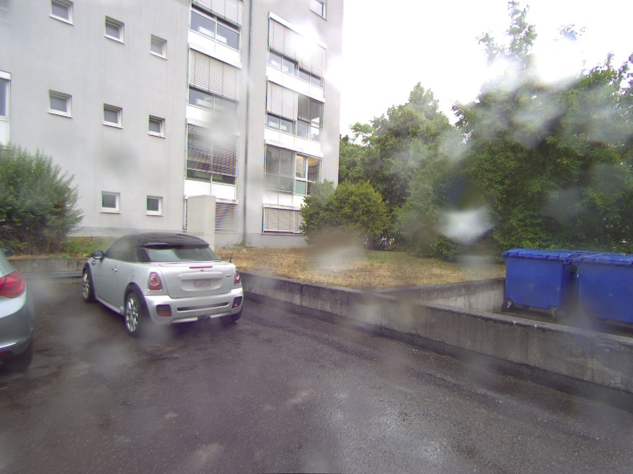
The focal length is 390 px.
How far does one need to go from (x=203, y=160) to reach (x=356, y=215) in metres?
7.17

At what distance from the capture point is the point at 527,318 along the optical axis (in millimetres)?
7787

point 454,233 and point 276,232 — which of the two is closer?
point 454,233

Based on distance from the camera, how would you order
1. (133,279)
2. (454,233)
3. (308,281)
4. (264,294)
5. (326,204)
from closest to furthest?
(133,279) < (308,281) < (264,294) < (454,233) < (326,204)

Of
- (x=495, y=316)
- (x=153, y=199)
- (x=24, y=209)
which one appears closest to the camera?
(x=495, y=316)

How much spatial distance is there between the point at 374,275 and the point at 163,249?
13.5 ft

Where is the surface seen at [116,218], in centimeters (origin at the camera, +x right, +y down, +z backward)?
(-753, -67, -1436)

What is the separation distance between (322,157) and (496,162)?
37.8ft

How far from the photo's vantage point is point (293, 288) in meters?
6.59

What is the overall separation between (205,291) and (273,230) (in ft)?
48.3

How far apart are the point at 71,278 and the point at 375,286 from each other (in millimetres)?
6793

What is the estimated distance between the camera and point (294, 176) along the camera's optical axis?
21343 mm

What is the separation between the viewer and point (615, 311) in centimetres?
711

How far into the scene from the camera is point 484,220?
12.4m

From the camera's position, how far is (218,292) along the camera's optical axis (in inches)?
235

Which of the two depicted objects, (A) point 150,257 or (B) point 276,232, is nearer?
(A) point 150,257

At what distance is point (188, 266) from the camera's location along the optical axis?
5500 mm

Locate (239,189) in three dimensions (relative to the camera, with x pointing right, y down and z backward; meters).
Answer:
(-3.70, -2.22, -18.57)

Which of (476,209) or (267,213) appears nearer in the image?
(476,209)

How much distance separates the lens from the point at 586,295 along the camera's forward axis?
24.5 ft

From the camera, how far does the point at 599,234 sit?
1284cm

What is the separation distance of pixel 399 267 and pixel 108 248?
7.08 m

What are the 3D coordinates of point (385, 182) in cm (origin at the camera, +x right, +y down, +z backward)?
(520, -400, -3003)
